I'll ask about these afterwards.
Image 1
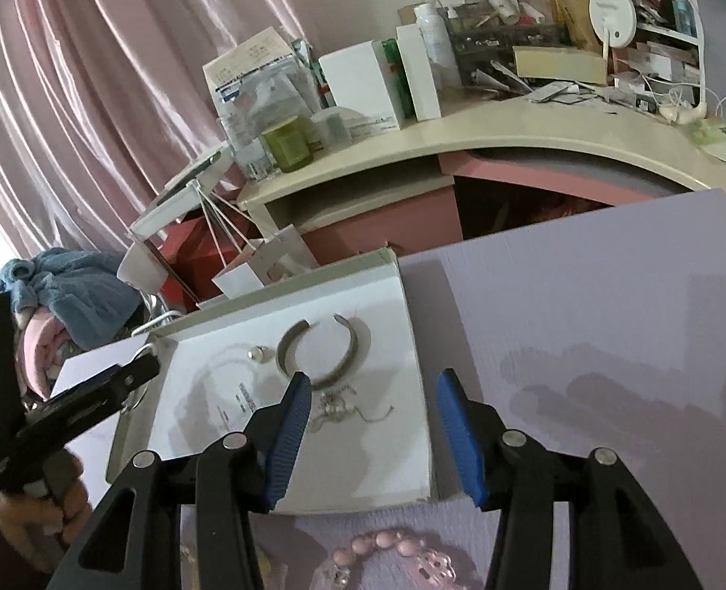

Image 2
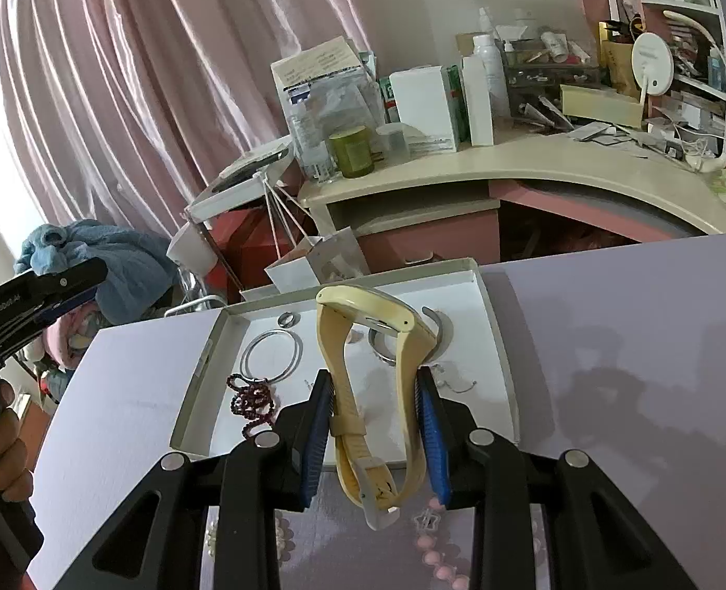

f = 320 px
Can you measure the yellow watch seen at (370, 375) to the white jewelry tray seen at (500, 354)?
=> 11.1 cm
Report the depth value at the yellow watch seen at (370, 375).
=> 27.2 cm
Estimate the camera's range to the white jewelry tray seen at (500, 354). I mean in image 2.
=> 22.8 cm
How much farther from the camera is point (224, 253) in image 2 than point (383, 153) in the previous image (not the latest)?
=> 19.2 cm
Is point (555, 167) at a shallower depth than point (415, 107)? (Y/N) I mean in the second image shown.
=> Y
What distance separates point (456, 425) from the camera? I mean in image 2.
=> 8.4 cm
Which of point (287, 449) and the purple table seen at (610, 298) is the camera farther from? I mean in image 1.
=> the purple table seen at (610, 298)
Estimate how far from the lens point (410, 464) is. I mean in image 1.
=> 16.5 cm
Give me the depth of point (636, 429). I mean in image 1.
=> 12.0 cm
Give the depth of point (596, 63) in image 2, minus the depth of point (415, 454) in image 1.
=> 37.1 cm
